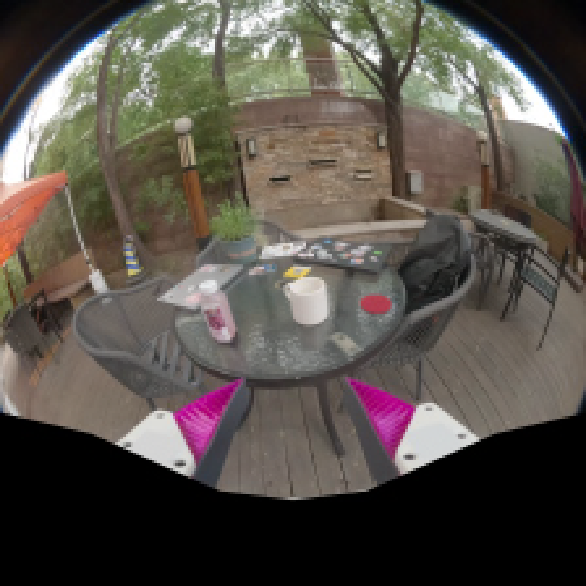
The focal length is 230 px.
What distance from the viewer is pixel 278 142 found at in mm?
3064

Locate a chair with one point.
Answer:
(132, 336)

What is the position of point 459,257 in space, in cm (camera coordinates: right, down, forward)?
(61.7, -12.8, 68.5)

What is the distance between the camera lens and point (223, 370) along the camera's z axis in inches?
18.75

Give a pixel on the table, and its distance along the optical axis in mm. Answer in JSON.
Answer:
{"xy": [262, 336], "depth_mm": 561}

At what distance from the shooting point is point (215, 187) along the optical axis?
307.1 cm

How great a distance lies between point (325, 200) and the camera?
3588mm

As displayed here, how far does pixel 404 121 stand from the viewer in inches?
115.39

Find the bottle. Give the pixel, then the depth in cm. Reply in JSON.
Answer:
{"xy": [218, 310], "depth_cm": 52.0}

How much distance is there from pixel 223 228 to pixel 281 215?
9.469 feet

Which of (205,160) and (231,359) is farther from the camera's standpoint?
(205,160)

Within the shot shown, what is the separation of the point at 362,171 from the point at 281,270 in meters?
3.395

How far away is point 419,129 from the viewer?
9.869 ft

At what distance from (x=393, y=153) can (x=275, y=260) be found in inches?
145.72

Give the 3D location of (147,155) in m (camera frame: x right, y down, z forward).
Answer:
(-2.169, -2.013, 2.368)

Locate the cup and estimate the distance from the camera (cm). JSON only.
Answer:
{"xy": [310, 299], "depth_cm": 54.7}

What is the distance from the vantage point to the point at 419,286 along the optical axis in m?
0.793

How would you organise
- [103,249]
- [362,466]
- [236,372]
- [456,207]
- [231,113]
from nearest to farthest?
[236,372] → [362,466] → [231,113] → [103,249] → [456,207]

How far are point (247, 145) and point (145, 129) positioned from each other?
1.730 meters

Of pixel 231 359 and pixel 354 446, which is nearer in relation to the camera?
pixel 231 359

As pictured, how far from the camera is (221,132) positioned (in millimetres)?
2359
